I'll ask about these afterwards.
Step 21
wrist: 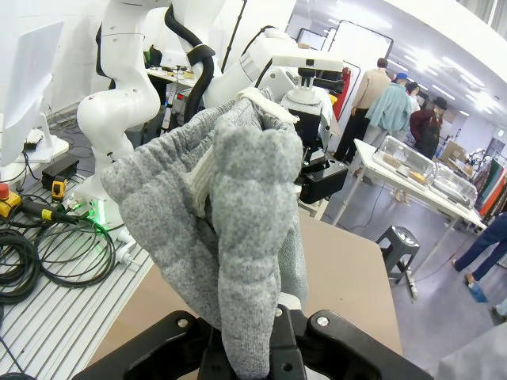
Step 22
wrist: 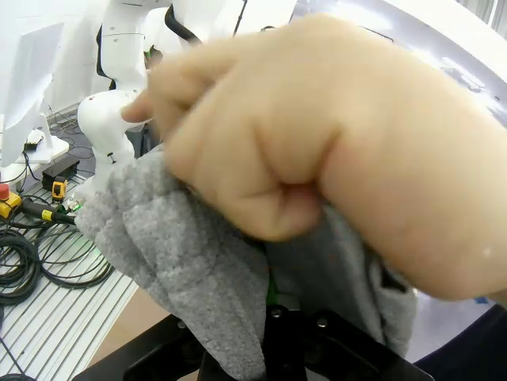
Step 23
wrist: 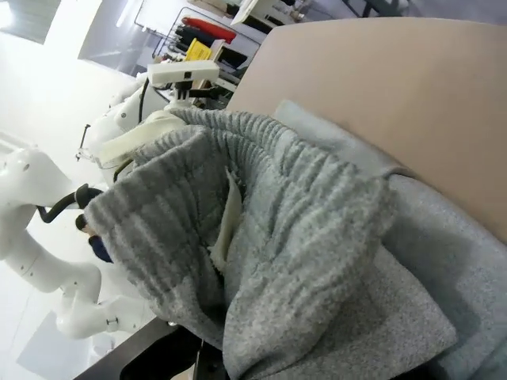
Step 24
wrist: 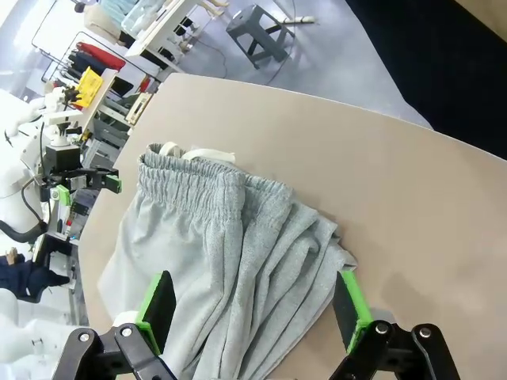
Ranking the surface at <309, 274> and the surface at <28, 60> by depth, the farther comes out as the surface at <28, 60>.
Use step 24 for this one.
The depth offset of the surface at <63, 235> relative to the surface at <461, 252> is 2.07 metres.
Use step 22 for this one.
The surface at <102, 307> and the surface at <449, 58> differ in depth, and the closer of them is the surface at <102, 307>.
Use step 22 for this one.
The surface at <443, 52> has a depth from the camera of 3.65 metres.
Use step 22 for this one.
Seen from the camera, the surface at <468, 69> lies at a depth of 3.64 metres.
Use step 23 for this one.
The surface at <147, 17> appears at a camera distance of 3.64 metres.
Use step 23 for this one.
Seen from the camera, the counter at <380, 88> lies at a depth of 0.20 metres.
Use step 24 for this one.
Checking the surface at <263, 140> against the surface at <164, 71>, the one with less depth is the surface at <263, 140>.
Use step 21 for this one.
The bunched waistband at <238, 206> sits 0.07 metres from the camera.
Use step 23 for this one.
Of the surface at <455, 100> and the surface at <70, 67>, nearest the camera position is the surface at <455, 100>.
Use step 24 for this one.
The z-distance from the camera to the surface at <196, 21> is 3.69 metres.
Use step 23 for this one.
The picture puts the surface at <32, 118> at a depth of 3.16 metres.
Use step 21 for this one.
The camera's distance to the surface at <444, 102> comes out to 3.19 metres.
